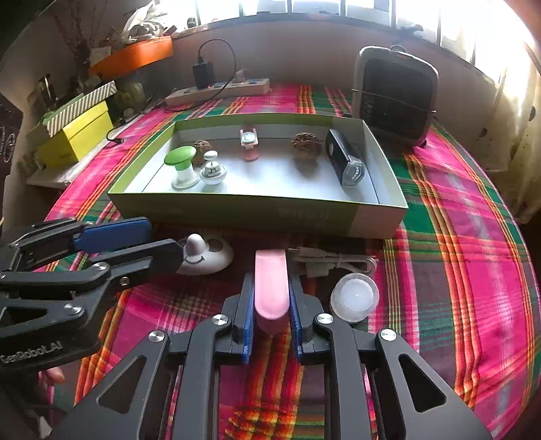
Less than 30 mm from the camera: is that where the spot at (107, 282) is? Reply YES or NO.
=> NO.
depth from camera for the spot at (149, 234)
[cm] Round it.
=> About 13 cm.
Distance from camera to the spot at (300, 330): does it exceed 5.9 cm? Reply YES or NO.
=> YES.
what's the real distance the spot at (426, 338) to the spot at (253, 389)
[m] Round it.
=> About 0.11 m.
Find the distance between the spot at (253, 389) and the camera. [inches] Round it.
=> About 3 in.
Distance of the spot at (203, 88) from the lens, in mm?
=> About 401 mm.
